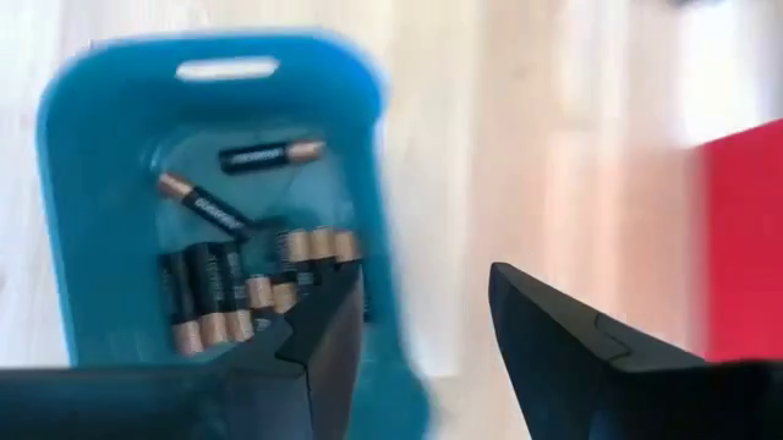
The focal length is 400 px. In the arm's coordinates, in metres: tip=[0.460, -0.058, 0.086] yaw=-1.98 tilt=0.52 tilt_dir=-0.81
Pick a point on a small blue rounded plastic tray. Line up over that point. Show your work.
Small blue rounded plastic tray: at (135, 122)
Where the gripper would land: (378, 277)
Gap right in the image ≈ -0.098 m
Gap up in the image ≈ 0.059 m
Image right, in the arm's axes = (cos(yaw), sin(yaw)) = (cos(-1.98), sin(-1.98)) = (-0.398, -0.917)
Image up, in the arm's axes = (-sin(yaw), cos(yaw)) = (0.917, -0.398)
Move = gap right × image right + gap up × image up = -0.098 × (-0.398, -0.917) + 0.059 × (0.917, -0.398) = (0.093, 0.066) m
Target = tip + move = (0.460, -0.058) + (0.093, 0.066) = (0.553, 0.008) m
Distance to move = √(0.093² + 0.066²) = 0.114 m
Lined up before moving (within 0.02 m)? 0.114 ≥ 0.02, so no
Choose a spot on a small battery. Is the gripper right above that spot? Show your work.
Small battery: at (184, 315)
Where the gripper would land: (378, 277)
Gap right in the image ≈ -0.082 m
Gap up in the image ≈ -0.017 m
Image right, in the arm's axes = (cos(yaw), sin(yaw)) = (cos(-1.98), sin(-1.98)) = (-0.398, -0.917)
Image up, in the arm's axes = (-sin(yaw), cos(yaw)) = (0.917, -0.398)
Move = gap right × image right + gap up × image up = -0.082 × (-0.398, -0.917) + (-0.017) × (0.917, -0.398) = (0.017, 0.082) m
Target = tip + move = (0.460, -0.058) + (0.017, 0.082) = (0.477, 0.024) m
Distance to move = √(0.017² + 0.082²) = 0.084 m
Lined up (within 0.02 m)? 0.084 ≥ 0.02, so no
